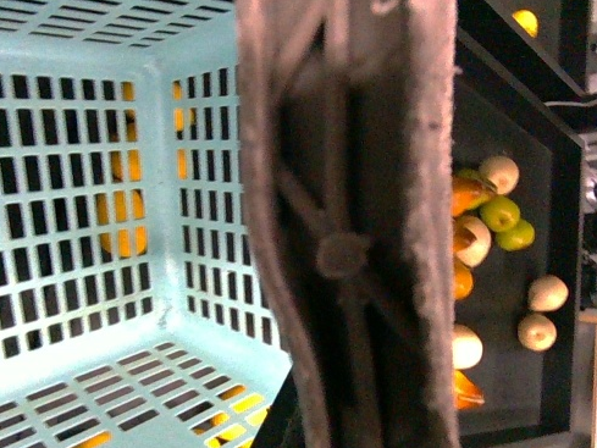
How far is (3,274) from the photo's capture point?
28.5cm

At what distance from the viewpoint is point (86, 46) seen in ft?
0.956

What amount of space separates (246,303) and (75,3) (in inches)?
7.52

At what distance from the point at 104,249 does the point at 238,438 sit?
15.9 cm

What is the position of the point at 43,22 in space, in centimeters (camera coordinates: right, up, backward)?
(-12.9, 10.2, -24.9)

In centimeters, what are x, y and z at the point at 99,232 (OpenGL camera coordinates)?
(-13.1, -0.6, -32.0)

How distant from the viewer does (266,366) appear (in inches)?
12.07

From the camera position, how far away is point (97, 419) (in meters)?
0.270

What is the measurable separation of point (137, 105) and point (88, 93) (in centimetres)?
3.1

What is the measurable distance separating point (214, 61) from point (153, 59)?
5.1cm

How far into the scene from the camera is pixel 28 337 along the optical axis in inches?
11.76

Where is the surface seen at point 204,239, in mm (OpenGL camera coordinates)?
(-65, -11, -339)

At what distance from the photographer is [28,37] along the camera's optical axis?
10.47 inches

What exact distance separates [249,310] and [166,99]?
0.151 meters

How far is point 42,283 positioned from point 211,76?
0.166m

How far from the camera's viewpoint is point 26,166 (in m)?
0.289

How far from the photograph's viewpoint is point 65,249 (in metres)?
0.311

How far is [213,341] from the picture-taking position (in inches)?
13.39
